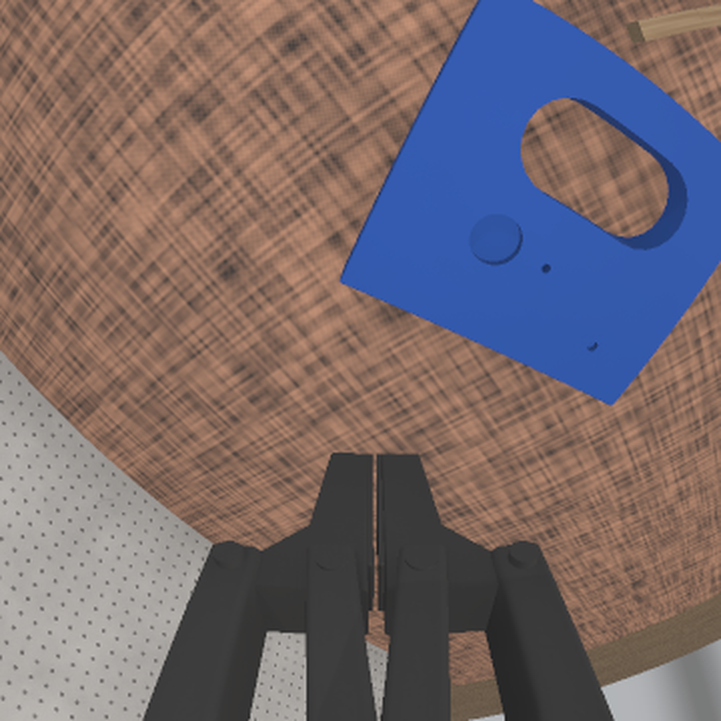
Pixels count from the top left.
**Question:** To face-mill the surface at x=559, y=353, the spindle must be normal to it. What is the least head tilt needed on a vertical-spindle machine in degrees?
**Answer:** 0°

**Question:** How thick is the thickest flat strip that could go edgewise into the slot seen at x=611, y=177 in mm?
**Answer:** 43 mm

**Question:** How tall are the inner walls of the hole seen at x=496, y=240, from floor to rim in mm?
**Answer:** 5 mm

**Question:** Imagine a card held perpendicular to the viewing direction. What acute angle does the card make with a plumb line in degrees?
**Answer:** 57°

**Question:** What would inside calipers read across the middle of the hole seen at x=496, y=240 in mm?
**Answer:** 22 mm

